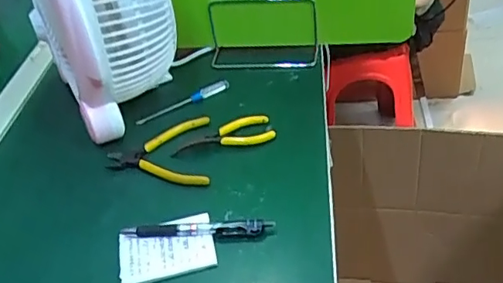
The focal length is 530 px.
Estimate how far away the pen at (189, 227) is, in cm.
52.2
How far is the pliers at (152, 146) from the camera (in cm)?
60.7
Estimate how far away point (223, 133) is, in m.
0.62
